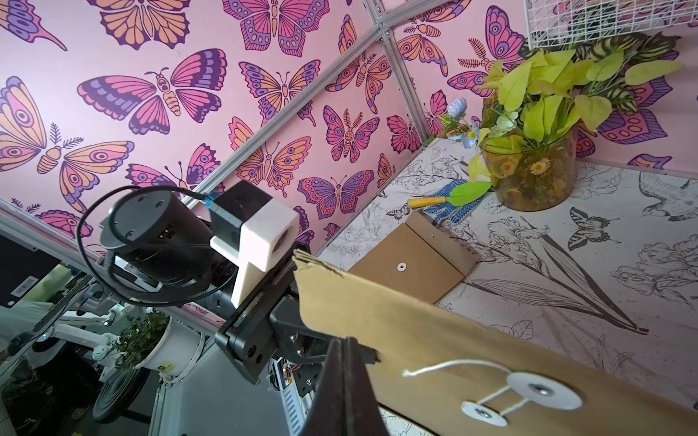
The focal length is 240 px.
The vase located at (529, 177) lies at roughly 48.2 cm from the camera.
The depth gap between the spot at (133, 47) and the farther spot at (114, 416) is 69.6 cm.
Comparing the spot at (458, 325) with the table located at (604, 271), the nearer to the camera is the spot at (458, 325).
Of the pair the spot at (386, 145) and the spot at (345, 343), the one farther out is the spot at (386, 145).
The distance from the camera to the spot at (629, 348) is 33.9 cm.
From where the picture was taken, the spot at (191, 420) is about 69.7 cm away.
The Euclidean distance from the vase located at (529, 177) to the spot at (458, 325) measures 50.9 cm.
